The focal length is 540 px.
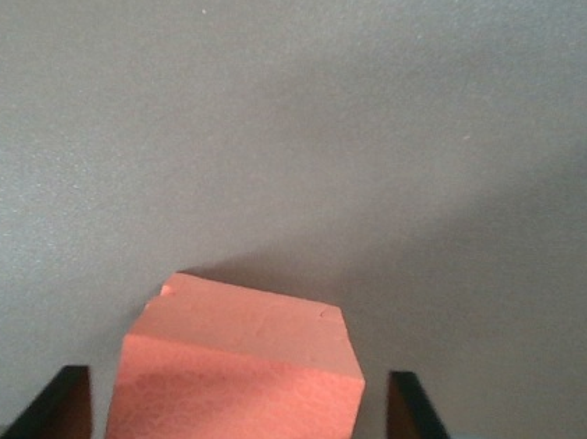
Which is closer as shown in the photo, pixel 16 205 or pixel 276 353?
pixel 276 353

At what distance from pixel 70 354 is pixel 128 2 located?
0.402 feet

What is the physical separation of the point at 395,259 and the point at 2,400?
0.487 ft

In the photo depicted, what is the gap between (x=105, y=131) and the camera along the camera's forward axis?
0.178 meters

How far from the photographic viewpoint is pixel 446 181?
0.182m

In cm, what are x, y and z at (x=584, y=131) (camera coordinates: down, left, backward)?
(-2.9, -9.6, -18.0)

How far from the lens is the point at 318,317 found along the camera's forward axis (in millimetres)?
170

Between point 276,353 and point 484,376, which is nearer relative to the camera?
point 276,353

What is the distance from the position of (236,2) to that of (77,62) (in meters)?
0.056

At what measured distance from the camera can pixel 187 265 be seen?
18.5cm

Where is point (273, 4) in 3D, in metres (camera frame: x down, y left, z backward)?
(-0.070, 0.006, -0.172)

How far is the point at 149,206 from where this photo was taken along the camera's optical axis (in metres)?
0.182

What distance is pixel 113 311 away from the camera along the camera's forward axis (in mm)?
187

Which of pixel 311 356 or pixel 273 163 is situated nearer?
pixel 311 356

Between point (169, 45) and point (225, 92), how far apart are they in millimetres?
24

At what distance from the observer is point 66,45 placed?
173mm

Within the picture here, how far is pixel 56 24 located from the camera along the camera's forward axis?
0.565 ft

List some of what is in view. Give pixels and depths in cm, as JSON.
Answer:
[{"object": "orange block", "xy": [236, 420], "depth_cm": 12.9}]
